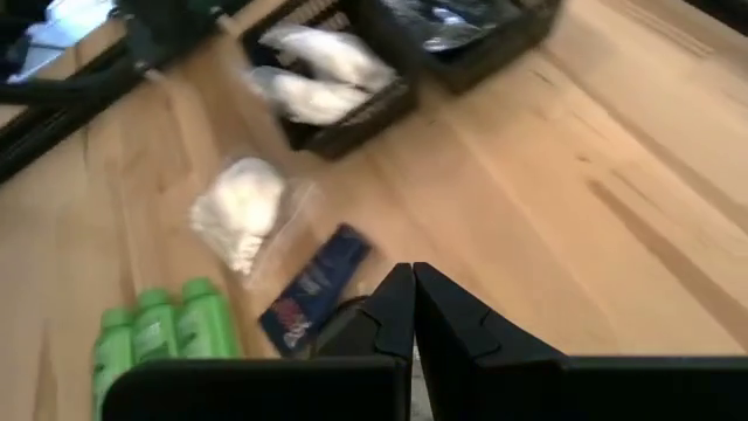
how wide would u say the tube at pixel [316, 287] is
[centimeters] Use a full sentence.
To grasp the tube at pixel [316, 287], the gripper must open about 3.6 centimeters.

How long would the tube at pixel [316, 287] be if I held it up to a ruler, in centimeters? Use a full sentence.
In the real world, the longest dimension of the tube at pixel [316, 287] is about 10.0 centimeters.

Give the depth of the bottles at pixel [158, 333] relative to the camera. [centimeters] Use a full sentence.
The range from the camera to the bottles at pixel [158, 333] is 28.1 centimeters.

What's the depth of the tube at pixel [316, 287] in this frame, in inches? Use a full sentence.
Relative to the camera, the tube at pixel [316, 287] sits at a depth of 10.2 inches.

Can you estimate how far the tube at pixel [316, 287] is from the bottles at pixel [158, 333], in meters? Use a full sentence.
The tube at pixel [316, 287] lies at a distance from the bottles at pixel [158, 333] of about 0.131 meters.

